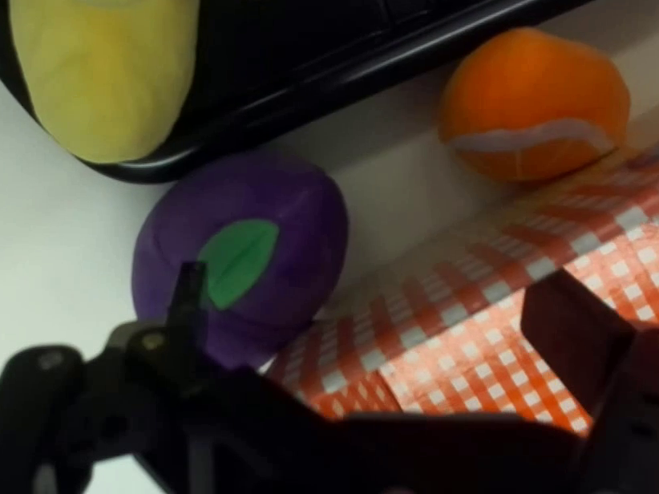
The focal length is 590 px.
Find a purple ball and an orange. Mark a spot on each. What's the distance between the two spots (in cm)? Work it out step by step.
Purple ball: pixel (247, 237), depth ≈ 17.6 cm
Orange: pixel (535, 105), depth ≈ 17.0 cm
Offset in the image plane ≈ 9.2 cm
Depth offset = 17.6 - 17.0 = 0.6 cm
Straight-line distance = √(offset in the image plane² + depth offset²) = √(9.2² + 0.6²) = 9.2 cm
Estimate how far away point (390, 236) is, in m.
0.235
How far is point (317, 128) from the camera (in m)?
0.225
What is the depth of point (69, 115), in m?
0.164
